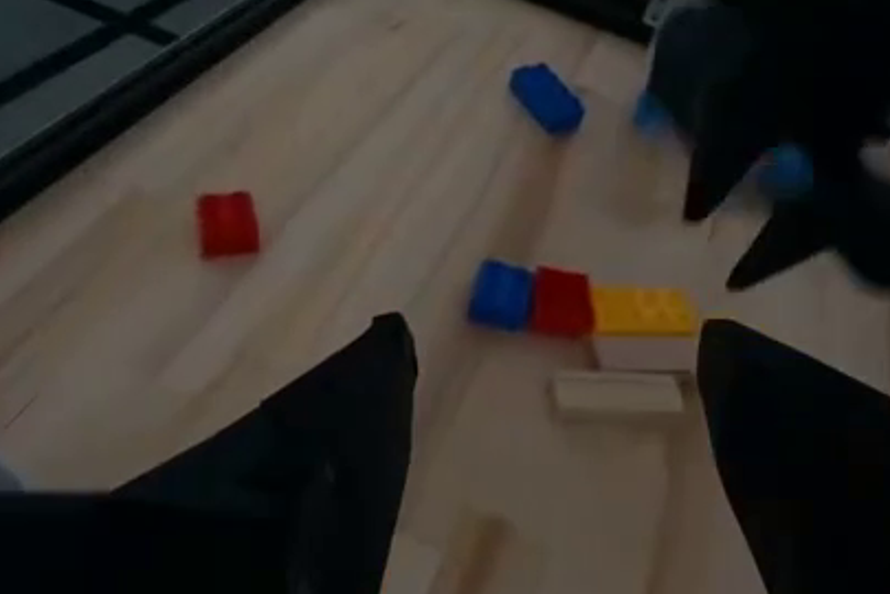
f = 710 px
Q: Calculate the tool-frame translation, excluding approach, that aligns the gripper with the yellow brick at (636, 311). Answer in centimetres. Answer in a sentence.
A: To line the gripper up with the yellow brick at (636, 311) in its own frame, it should move 6.9 centimetres right and 13.3 centimetres down.
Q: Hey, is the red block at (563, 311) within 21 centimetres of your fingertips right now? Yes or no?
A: No.
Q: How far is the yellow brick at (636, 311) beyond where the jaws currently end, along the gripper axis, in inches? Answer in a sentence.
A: The remaining forward travel before the fingers are even with the yellow brick at (636, 311) is 11.3 inches.
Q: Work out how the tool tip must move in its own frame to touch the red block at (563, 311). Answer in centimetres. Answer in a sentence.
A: Measured from the fingertips in the gripper frame, the red block at (563, 311) lies 2.5 centimetres right, 12.7 centimetres down and 27.2 centimetres forward.
